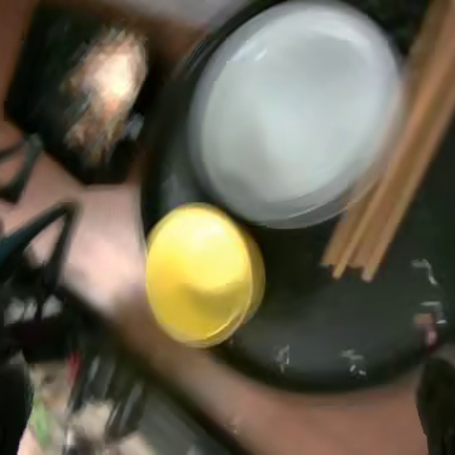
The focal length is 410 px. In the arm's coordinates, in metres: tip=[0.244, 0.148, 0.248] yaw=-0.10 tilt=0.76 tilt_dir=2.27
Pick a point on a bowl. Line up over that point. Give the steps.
Bowl: at (202, 271)
Where the gripper would land: (415, 294)
Error right in the picture ≈ -0.199 m
Error up in the picture ≈ 0.012 m
Picture right, in the arm's axes = (cos(yaw), sin(yaw)) = (cos(-0.10), sin(-0.10)) = (0.995, -0.100)
Picture up, in the arm's axes = (-sin(yaw), cos(yaw)) = (0.100, 0.995)
Move = error right * picture right + error up * picture up = -0.199 * (0.995, -0.100) + 0.012 * (0.100, 0.995) = (-0.197, 0.032) m
Target = tip + move = (0.244, 0.148) + (-0.197, 0.032) = (0.047, 0.180) m
Length of the move = sqrt((-0.197)^2 + 0.032^2) = 0.200 m
Already lined up (within 0.02 m)? 0.200 >= 0.02, so no
